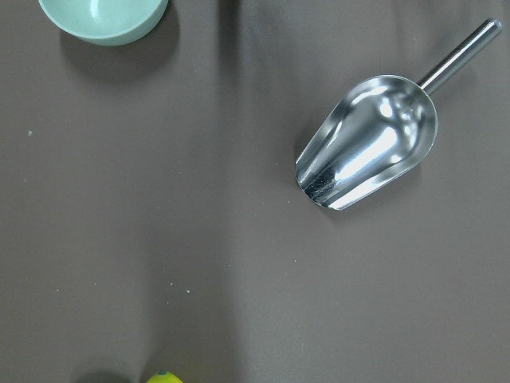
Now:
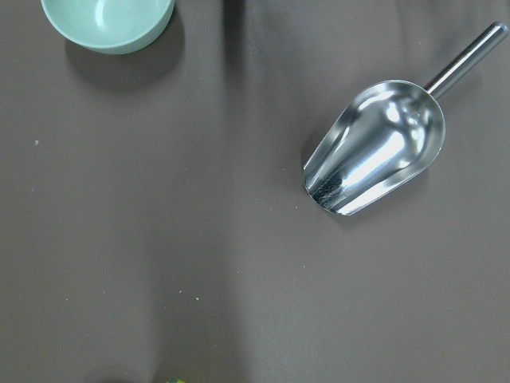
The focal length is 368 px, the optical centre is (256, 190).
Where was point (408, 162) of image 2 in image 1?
[400, 157]
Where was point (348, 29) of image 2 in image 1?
[343, 24]
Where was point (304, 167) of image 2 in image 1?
[297, 162]
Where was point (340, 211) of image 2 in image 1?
[332, 205]
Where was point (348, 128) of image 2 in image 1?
[341, 122]
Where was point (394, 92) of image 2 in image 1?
[388, 87]
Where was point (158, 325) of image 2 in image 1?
[149, 317]
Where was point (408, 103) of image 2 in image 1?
[401, 98]
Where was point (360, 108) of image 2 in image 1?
[353, 103]
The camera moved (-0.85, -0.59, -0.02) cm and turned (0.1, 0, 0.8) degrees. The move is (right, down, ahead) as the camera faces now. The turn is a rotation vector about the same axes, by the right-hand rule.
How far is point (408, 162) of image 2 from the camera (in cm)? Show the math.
In image 1: (400, 157)
Lens distortion: small
Without the rotation = (400, 157) rotated by (-0.1, 0, -0.8) degrees = (400, 156)
Parallax in x = 400 - 408 = -8 px, too small to triangulate
Estimated depth ≈ 36.8 cm
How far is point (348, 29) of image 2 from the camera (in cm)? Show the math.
In image 1: (343, 24)
Lens distortion: small
Without the rotation = (343, 24) rotated by (-0.1, 0, -0.8) degrees = (341, 24)
Parallax in x = 341 - 348 = -7 px, too small to triangulate
Estimated depth ≈ 40.4 cm
